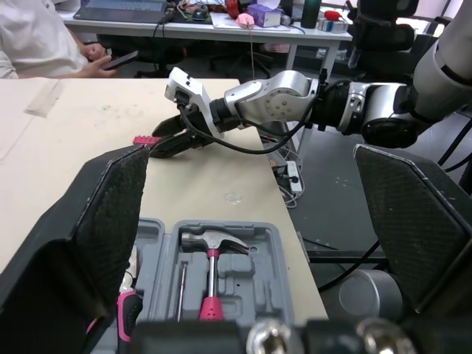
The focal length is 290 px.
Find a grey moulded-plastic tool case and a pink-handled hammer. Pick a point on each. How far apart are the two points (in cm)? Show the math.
Grey moulded-plastic tool case: pixel (253, 279), depth ≈ 28.4 cm
Pink-handled hammer: pixel (212, 241), depth ≈ 29.0 cm
Gap across the image ≈ 5.5 cm
Depth gap = 29.0 − 28.4 = 0.6 cm
Distance = √(gap across the image² + depth gap²) = √(5.5² + 0.6²) = 5.5 cm
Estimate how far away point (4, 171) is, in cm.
40.6
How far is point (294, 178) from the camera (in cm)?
128.6
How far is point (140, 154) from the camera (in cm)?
9.3
